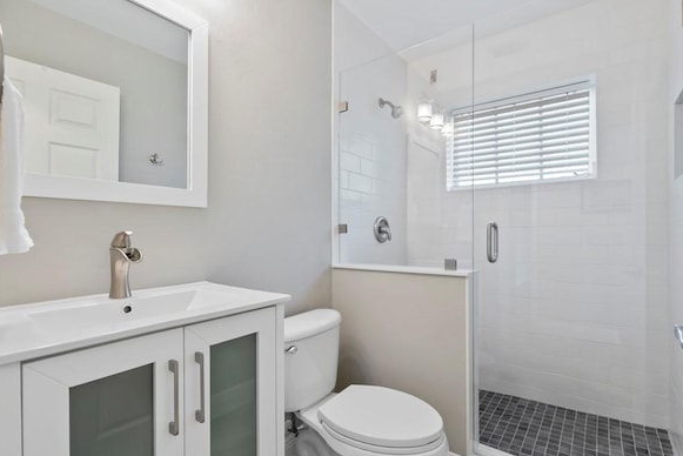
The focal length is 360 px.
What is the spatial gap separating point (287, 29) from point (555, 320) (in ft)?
7.39

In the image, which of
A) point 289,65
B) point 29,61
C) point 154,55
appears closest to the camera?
point 29,61

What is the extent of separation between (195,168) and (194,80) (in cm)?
35

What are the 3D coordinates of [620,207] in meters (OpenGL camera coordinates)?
(1.57, 0.12, -1.95)

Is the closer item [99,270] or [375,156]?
[99,270]

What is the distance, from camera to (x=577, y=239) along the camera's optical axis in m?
2.08

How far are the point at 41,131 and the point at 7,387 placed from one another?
76 cm

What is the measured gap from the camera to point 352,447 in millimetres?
1267

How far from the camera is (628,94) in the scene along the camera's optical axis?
1.94 meters

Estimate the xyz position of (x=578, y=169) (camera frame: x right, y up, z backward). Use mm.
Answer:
(1427, 348, -2097)

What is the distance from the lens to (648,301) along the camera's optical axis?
1869 mm

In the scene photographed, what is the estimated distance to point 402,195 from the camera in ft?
7.09

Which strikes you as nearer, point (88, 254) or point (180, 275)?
point (88, 254)

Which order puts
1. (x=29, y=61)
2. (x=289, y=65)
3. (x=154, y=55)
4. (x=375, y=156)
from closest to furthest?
(x=29, y=61), (x=154, y=55), (x=289, y=65), (x=375, y=156)

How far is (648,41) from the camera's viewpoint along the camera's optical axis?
1873mm

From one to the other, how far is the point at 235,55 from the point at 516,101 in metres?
1.72

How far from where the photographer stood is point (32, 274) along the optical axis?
3.43 ft

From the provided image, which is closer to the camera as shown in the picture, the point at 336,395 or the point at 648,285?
the point at 336,395

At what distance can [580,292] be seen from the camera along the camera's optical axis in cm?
207

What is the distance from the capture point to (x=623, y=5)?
1965mm

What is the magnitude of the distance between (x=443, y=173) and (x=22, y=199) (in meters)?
1.77

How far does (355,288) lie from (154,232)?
106cm

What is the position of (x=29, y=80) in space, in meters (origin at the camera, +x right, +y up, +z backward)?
(-0.90, 0.43, -1.07)
